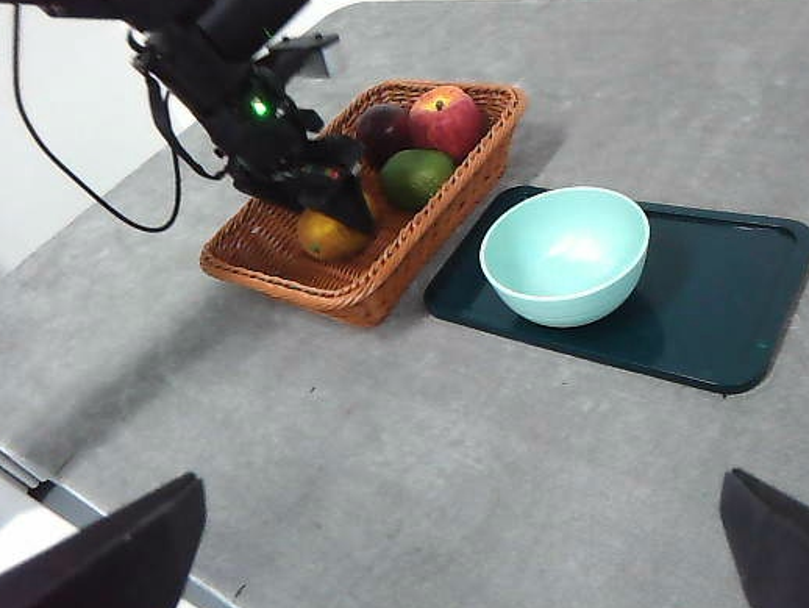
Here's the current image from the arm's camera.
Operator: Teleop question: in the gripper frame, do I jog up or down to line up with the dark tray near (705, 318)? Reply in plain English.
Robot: It's down.
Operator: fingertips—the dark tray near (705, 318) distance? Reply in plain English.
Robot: Roughly 402 millimeters.
